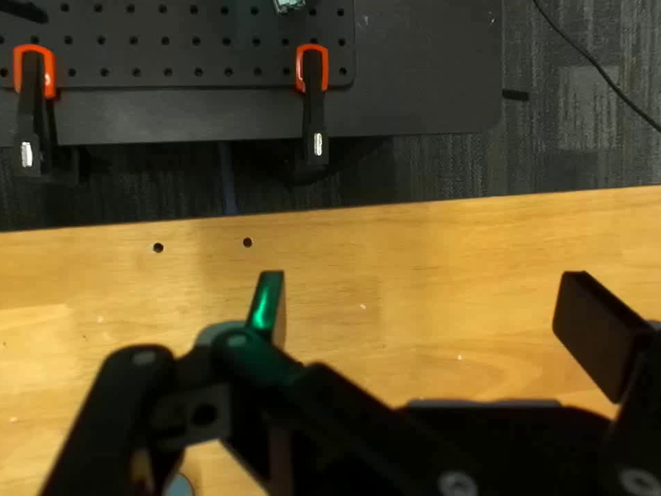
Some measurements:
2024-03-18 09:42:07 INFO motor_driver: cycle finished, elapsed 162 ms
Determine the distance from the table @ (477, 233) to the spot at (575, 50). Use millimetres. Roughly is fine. Straight line: 1101 mm.
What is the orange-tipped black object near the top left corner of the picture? A clamp
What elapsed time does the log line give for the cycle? The log line gives an elapsed time of 162 ms.
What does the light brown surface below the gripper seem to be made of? It seems to be made of wood.
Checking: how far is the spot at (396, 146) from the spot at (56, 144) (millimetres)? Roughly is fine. My estimate is 950 mm.
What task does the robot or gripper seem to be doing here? Unclear, nothing visibly being held
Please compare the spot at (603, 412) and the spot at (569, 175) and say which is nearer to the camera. The spot at (603, 412) is the nearer one.
